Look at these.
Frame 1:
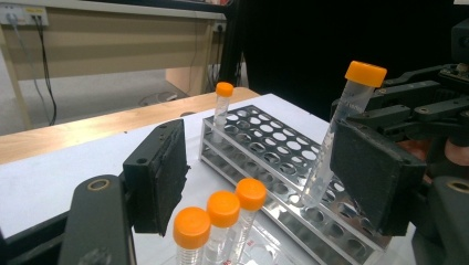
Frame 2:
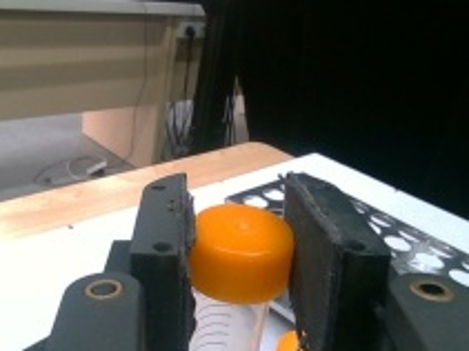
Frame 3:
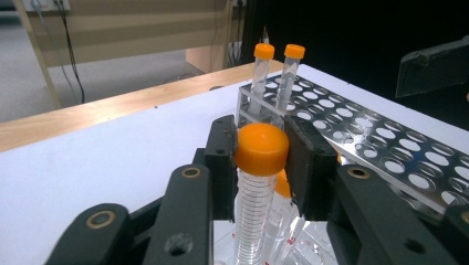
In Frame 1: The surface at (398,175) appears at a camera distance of 6.8 cm.
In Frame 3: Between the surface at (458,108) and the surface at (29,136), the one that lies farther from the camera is the surface at (458,108).
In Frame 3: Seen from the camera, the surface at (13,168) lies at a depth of 25.3 cm.
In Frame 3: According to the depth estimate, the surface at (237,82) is 52.9 cm from the camera.
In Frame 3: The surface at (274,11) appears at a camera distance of 138.9 cm.
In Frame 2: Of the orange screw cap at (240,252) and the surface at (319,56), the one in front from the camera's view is the orange screw cap at (240,252).
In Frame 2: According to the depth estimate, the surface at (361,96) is 133.0 cm from the camera.
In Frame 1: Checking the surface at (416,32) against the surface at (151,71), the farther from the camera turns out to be the surface at (151,71).
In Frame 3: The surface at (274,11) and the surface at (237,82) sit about 107.0 cm from each other.
